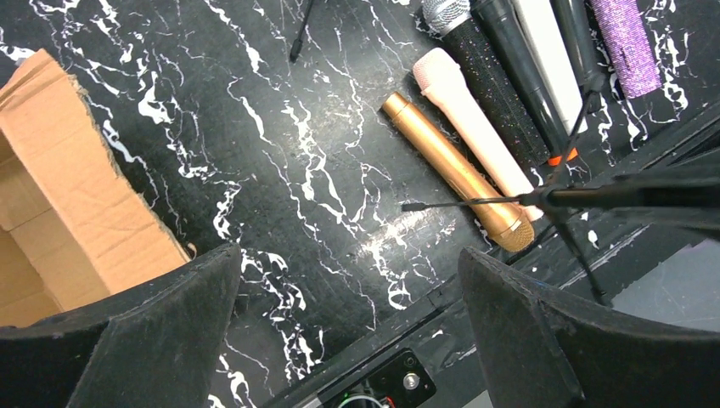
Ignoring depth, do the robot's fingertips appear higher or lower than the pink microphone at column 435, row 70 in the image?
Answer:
In the image, the robot's fingertips appear lower than the pink microphone at column 435, row 70.
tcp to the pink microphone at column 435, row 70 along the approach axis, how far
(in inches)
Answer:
11.4 in in the pointing direction.
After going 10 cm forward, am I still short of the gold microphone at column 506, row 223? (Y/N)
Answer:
Y
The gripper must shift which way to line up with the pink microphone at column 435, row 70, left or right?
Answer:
Hmm, right.
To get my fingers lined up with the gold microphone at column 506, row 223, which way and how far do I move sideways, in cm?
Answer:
17.7 cm to the right to line up with the gold microphone at column 506, row 223.
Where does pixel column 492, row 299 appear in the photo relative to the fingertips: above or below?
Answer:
Pixel column 492, row 299 appears below the fingertips in the photo.
